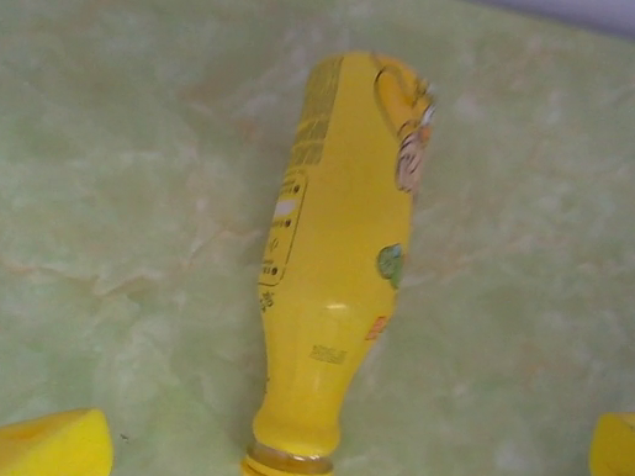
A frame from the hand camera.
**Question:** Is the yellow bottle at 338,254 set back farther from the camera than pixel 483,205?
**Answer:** No.

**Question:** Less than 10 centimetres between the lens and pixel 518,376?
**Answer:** No.

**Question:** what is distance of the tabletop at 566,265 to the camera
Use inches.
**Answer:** That's 12.1 inches.

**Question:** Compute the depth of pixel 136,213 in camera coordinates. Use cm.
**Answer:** About 26.0 centimetres from the camera.

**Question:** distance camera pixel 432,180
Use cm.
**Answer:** The depth is 30.2 centimetres.

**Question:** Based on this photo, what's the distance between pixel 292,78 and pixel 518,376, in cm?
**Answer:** roughly 22.6 centimetres

